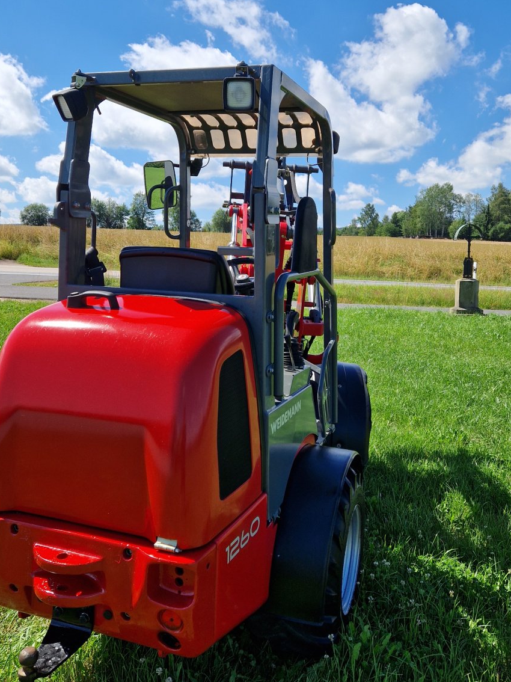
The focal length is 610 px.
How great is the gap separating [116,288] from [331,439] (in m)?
1.99

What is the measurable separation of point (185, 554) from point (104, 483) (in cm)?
35

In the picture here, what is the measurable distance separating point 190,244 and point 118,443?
8.03 feet

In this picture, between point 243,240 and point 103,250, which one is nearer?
point 243,240

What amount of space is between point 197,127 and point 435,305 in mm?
13287

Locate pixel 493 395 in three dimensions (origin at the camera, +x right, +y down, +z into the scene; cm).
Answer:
(262, 59, 677)

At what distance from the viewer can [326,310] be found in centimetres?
336

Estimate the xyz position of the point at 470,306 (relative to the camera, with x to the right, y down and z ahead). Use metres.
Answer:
(4.88, -0.80, 13.92)

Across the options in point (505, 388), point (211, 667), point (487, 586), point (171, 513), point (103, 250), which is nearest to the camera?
point (171, 513)

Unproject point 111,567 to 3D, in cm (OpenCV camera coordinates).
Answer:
(-46, 72, 200)

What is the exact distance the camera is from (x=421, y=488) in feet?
14.1

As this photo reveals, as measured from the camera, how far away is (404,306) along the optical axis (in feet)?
51.7

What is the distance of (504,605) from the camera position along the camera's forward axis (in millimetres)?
3033

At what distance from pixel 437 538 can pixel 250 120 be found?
8.82ft

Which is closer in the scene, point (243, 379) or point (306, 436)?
point (243, 379)

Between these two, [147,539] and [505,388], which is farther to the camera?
[505,388]

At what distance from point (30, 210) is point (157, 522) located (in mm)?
71173

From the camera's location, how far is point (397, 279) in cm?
2370

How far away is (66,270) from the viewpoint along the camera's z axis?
2848mm

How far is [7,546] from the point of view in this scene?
2.16 m

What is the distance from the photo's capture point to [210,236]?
15.0 metres

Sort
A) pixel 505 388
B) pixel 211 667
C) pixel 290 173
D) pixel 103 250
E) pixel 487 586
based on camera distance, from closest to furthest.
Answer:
pixel 211 667, pixel 487 586, pixel 290 173, pixel 505 388, pixel 103 250

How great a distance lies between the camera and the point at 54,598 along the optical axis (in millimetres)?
2023
